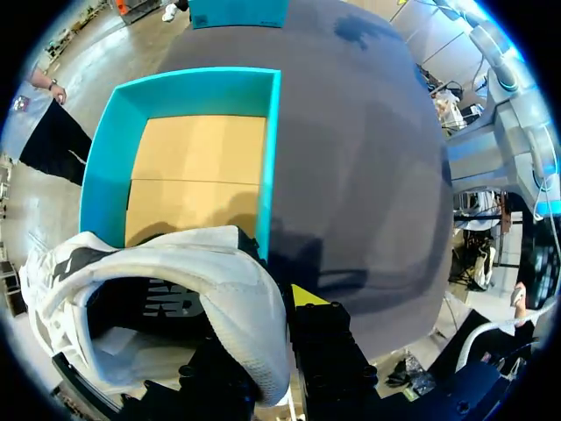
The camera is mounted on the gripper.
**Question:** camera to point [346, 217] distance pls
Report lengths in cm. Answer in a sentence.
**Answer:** From the lens, point [346, 217] is about 36.4 cm away.

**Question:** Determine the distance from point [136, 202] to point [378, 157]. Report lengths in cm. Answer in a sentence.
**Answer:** Measured in 3D, the distance from point [136, 202] to point [378, 157] is 54.7 cm.

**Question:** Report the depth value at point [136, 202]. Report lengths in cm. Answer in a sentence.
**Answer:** The scene depth at point [136, 202] is 29.5 cm.

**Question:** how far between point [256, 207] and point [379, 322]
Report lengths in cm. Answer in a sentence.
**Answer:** The distance separating point [256, 207] and point [379, 322] is roughly 41.9 cm.

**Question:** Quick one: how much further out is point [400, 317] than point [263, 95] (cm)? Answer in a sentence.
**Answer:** The additional distance from the camera to point [400, 317], beyond point [263, 95], is 11.4 cm.

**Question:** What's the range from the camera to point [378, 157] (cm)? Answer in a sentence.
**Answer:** Point [378, 157] lies at roughly 38.4 cm from the camera.

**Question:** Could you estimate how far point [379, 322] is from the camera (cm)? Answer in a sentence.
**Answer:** The range from the camera to point [379, 322] is 37.0 cm.

